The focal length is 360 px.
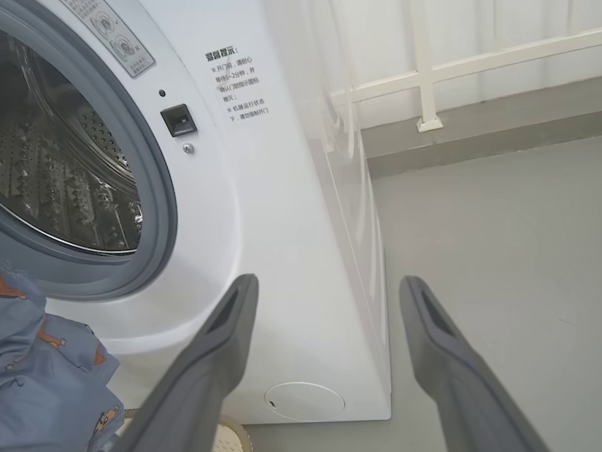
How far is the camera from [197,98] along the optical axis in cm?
25.7

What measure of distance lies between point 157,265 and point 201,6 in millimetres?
245

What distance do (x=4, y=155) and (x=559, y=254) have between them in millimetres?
861

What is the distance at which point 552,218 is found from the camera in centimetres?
63.5

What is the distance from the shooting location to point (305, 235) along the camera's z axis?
11.49 inches

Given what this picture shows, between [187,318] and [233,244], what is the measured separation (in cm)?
14.1

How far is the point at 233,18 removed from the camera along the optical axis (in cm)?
20.8

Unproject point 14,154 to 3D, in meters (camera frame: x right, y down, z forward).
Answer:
(-0.420, -0.105, 0.536)

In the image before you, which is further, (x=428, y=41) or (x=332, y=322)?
(x=428, y=41)

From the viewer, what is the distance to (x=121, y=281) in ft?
1.27

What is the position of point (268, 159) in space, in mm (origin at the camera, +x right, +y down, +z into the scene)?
(-22, -47, 257)

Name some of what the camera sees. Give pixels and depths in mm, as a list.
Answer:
- white railing (508, 60): 829 mm

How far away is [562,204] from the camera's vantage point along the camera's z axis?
655 millimetres

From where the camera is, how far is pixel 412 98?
958mm

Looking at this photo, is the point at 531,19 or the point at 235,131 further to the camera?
the point at 531,19

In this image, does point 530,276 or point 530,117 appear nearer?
point 530,276

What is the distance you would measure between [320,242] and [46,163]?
0.54m

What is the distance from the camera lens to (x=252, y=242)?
305mm
